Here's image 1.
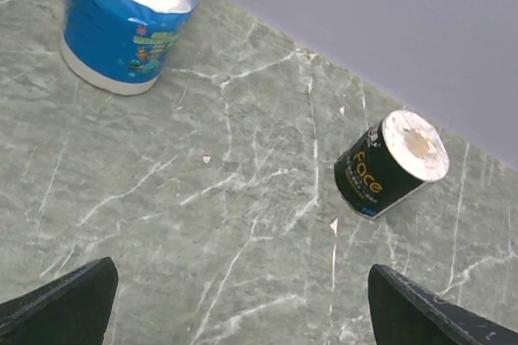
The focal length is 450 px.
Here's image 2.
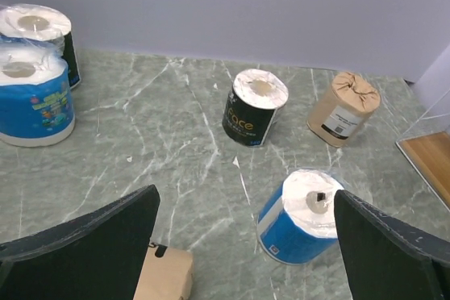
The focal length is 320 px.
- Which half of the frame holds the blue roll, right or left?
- Right.
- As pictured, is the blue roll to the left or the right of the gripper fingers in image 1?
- Left.
